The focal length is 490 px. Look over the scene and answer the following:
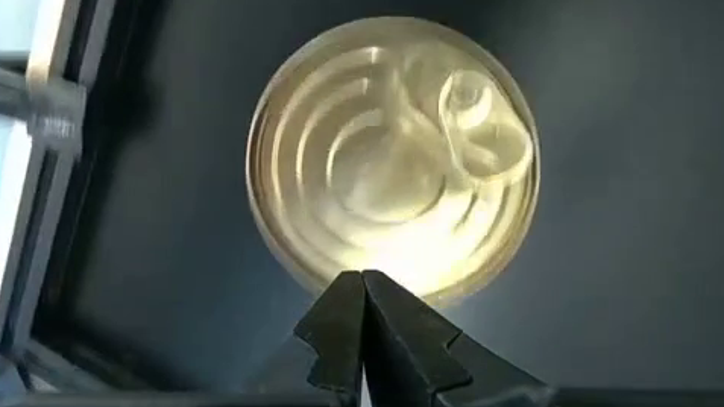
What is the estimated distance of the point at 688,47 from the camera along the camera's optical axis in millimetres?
159

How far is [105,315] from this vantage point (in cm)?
22.7

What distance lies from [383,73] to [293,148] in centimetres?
2.8

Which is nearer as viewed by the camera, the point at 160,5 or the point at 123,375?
the point at 160,5

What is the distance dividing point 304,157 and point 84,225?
0.152m

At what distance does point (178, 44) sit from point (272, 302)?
4.40 inches

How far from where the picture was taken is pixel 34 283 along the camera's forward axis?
216mm

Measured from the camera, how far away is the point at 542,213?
17.9 centimetres

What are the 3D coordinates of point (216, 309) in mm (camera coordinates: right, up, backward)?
(-65, -47, -214)

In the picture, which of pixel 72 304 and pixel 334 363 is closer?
pixel 334 363

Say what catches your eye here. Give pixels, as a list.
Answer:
- gold-lidded round tin (393,160)

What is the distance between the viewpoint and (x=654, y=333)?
184mm

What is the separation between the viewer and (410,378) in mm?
68

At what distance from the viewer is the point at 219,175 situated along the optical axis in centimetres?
19.7

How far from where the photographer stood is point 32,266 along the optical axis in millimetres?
213

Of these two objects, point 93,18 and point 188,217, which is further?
point 188,217

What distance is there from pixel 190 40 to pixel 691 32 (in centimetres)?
16.9

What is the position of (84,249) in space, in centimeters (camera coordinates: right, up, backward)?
(-13.0, -2.2, -22.0)
